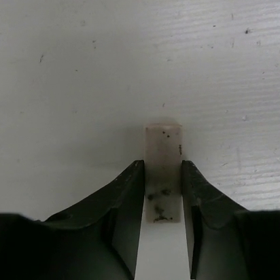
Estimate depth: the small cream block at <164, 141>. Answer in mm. 141
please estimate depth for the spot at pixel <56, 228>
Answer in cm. 4.4
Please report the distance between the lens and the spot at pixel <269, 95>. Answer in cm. 13.9
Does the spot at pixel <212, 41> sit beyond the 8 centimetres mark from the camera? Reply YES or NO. YES.
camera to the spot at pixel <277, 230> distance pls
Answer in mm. 30
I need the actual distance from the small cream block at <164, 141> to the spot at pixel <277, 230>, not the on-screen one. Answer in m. 0.111
